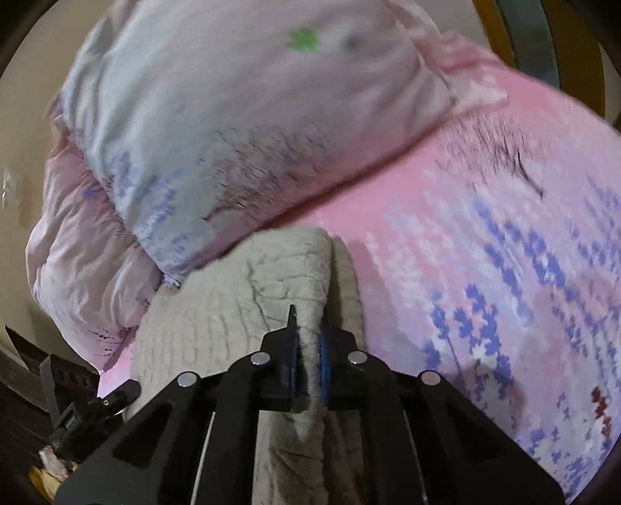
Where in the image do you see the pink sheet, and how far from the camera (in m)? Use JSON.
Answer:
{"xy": [485, 272], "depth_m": 0.105}

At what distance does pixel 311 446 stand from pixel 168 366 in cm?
12.8

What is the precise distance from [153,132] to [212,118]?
6.1 centimetres

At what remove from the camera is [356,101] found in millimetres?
147

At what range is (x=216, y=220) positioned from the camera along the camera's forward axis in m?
0.21

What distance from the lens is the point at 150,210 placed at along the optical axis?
0.21 metres

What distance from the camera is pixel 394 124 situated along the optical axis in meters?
0.16

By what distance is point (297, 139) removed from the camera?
0.534ft

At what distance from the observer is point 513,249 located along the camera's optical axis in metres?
0.10

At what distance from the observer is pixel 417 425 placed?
0.165 feet

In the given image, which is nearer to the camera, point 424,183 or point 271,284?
point 271,284

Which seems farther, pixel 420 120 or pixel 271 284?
pixel 420 120

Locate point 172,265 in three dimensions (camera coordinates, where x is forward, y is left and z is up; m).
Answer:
(0.252, 0.164, -0.014)

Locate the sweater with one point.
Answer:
[233,311]

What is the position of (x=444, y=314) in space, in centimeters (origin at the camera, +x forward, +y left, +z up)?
(11.0, -7.2, -3.2)

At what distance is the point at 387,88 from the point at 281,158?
0.10 meters

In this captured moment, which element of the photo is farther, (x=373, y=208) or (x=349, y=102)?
(x=373, y=208)

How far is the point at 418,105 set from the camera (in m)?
0.16

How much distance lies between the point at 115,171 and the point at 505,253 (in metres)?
0.34
